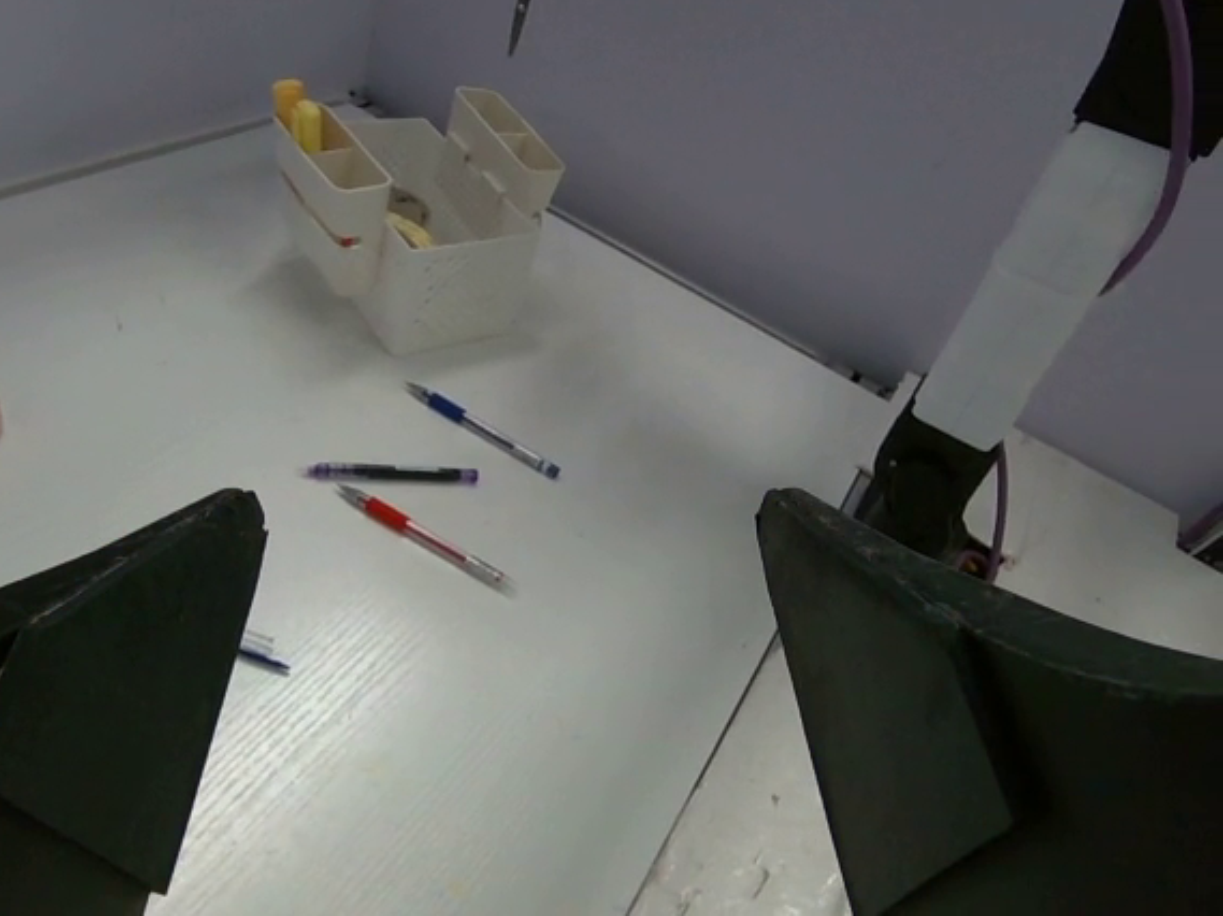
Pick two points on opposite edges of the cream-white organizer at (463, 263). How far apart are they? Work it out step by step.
True span ≈ 19.6 cm
Opposite edges: (291, 214), (540, 226)
Apparent span = √((540 - 291)² + (226 - 214)²) = 249 px
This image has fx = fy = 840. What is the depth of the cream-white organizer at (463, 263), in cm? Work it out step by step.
Distance = focal length · true span / apparent span = 840 · 19.6 / 249 = 66.1 cm
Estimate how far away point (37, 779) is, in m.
0.09
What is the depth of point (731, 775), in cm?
47.2
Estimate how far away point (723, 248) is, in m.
0.90
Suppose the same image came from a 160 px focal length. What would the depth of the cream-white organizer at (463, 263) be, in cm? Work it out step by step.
Distance = focal length · true span / apparent span = 160 · 19.6 / 249 = 12.6 cm
